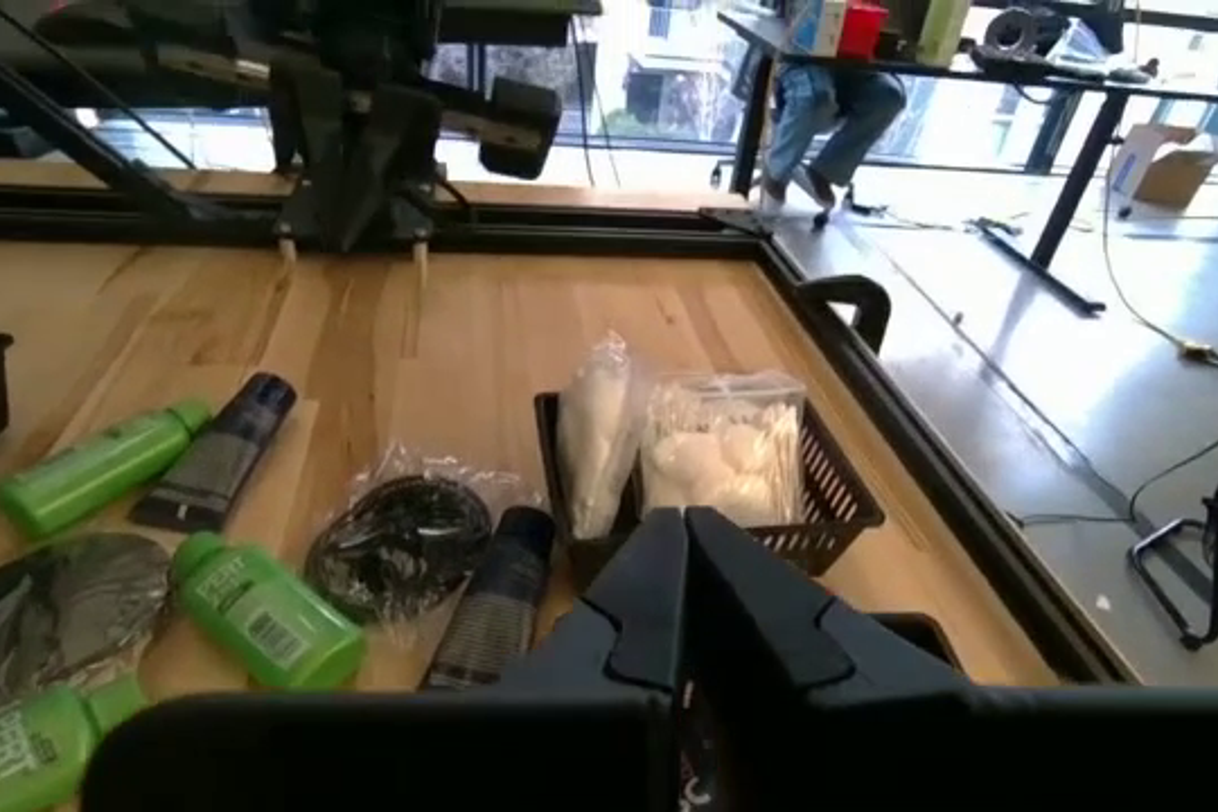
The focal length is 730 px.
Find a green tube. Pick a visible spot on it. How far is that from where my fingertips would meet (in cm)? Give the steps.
Where the fingertips would meet: at (694, 531), depth: about 10.9 cm
Green tube: at (59, 492), depth: about 34.2 cm
Forward = object depth - fingertip depth = 34.2 - 10.9 = 23.3 cm
Right of the fingertips: about -27.6 cm
Down from the fingertips: about 2.2 cm
Distance = sqrt(forward^2 + right^2 + down^2) = sqrt(23.3^2 + (-27.6)^2 + 2.2^2) = 36.2 cm
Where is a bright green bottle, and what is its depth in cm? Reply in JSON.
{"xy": [244, 598], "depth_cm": 30.1}
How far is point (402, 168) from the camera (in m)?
0.350
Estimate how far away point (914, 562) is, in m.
0.396
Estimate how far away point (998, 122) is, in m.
3.552
